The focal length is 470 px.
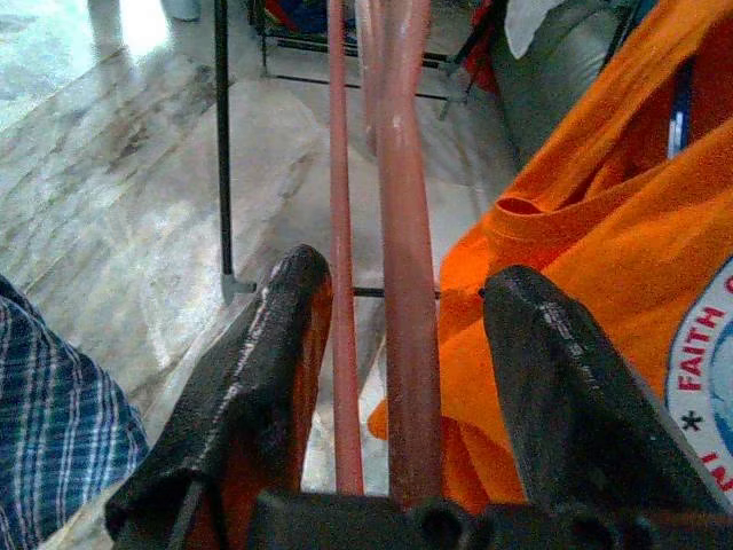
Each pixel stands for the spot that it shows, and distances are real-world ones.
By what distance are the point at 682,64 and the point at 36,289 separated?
35.87 inches

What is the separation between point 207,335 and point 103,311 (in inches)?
7.06

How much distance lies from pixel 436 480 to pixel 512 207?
0.225 m

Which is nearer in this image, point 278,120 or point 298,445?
point 298,445

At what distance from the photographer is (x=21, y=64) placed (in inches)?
41.25

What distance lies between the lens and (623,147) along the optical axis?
242 millimetres

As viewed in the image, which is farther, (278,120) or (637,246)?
(278,120)

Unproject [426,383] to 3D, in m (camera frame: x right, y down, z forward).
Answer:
(0.012, 0.023, 0.090)

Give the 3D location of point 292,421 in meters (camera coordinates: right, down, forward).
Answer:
(-0.010, 0.021, 0.063)

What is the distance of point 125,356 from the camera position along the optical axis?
2.422 feet

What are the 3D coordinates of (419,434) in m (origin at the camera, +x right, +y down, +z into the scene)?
(0.010, 0.031, 0.086)

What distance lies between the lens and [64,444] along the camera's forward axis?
10.64 inches

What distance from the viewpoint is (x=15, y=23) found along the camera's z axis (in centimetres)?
111.7

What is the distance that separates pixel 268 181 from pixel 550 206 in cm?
79.3

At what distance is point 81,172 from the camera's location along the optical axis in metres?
0.918

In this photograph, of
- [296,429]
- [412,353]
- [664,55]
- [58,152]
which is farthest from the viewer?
[58,152]

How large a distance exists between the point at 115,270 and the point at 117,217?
0.121m

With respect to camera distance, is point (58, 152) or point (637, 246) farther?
point (58, 152)

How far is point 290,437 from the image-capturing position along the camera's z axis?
0.064 metres

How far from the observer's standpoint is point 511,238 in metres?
0.265

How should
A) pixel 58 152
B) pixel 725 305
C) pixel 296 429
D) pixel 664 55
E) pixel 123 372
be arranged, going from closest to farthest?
pixel 296 429
pixel 725 305
pixel 664 55
pixel 123 372
pixel 58 152

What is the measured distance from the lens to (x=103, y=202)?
88.9 centimetres

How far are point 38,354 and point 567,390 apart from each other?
27.7cm
